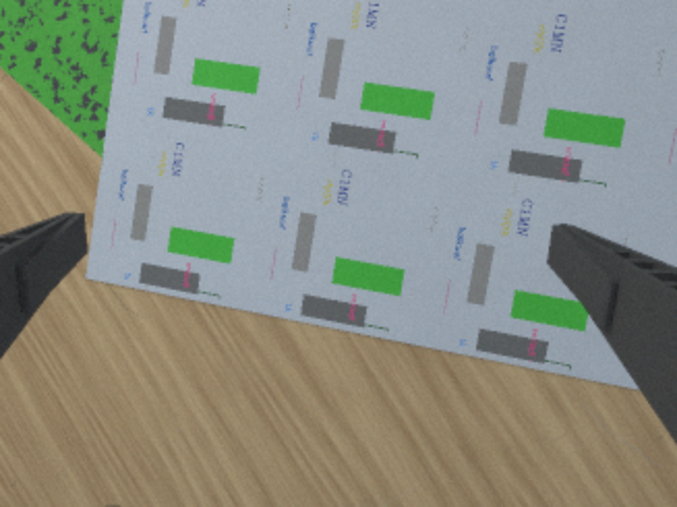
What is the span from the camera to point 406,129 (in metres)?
0.188

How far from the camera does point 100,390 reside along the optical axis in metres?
0.213

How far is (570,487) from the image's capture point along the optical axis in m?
0.198

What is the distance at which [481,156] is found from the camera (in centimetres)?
18.6

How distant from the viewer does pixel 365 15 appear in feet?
0.604

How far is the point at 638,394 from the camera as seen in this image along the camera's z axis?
19.2 cm

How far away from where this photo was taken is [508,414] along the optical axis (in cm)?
19.7

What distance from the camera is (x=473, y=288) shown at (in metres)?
0.192
